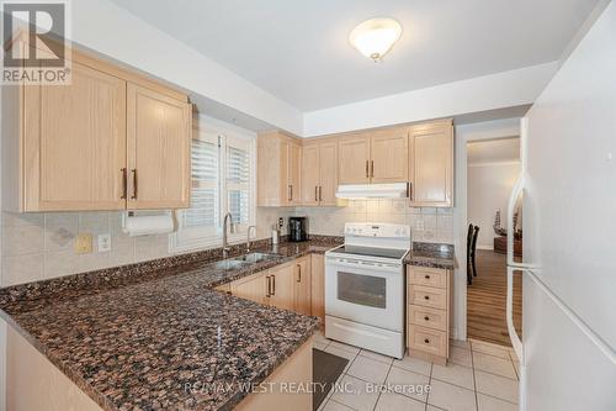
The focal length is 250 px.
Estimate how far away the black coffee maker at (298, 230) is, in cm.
342.6
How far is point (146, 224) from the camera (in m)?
1.79
